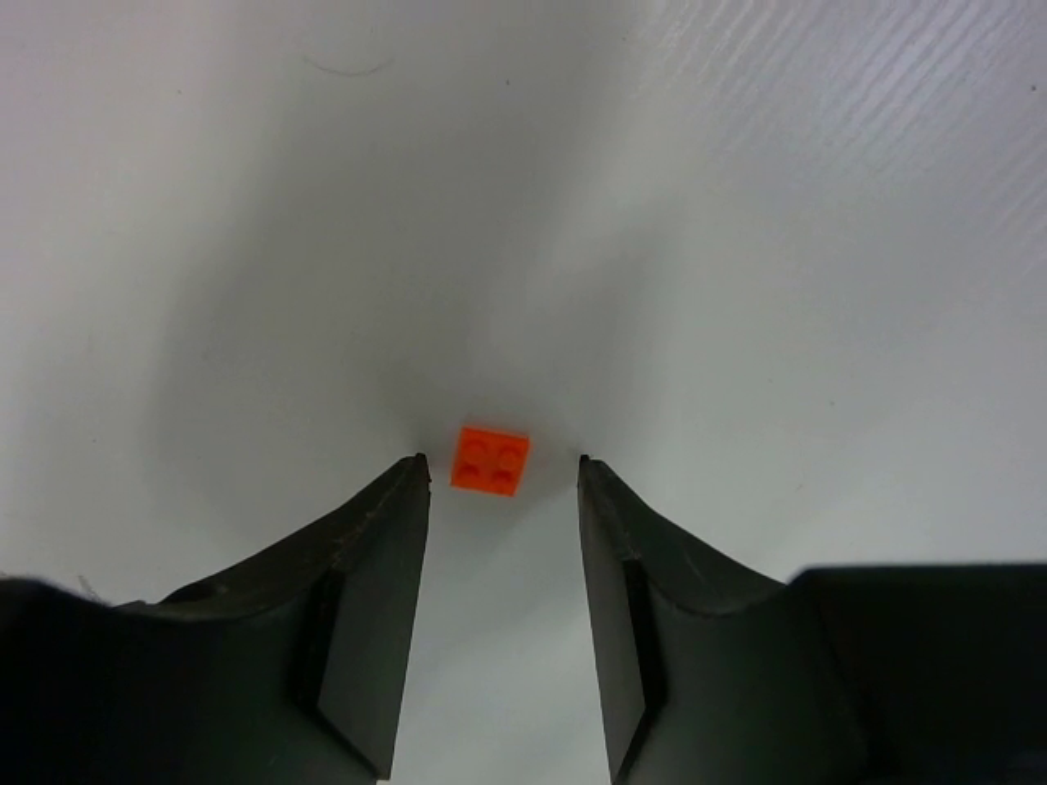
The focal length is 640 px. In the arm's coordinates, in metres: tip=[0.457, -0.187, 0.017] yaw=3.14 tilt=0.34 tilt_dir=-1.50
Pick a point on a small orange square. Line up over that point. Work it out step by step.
Small orange square: at (488, 458)
Spot straight below the gripper: (501, 467)
Error right in the image ~ -0.003 m
Error up in the image ~ 0.002 m
Image right, in the arm's axes = (cos(yaw), sin(yaw)) = (cos(3.14), sin(3.14)) = (-1.000, 0.002)
Image up, in the arm's axes = (-sin(yaw), cos(yaw)) = (-0.002, -1.000)
Move = error right * image right + error up * image up = -0.003 * (-1.000, 0.002) + 0.002 * (-0.002, -1.000) = (0.003, -0.002) m
Target = tip + move = (0.457, -0.187) + (0.003, -0.002) = (0.460, -0.189) m
Distance to move = sqrt(0.003**2 + (-0.002)**2) = 0.004 m
Lined up before the move (within 0.02 m)? 0.004 < 0.02, so yes
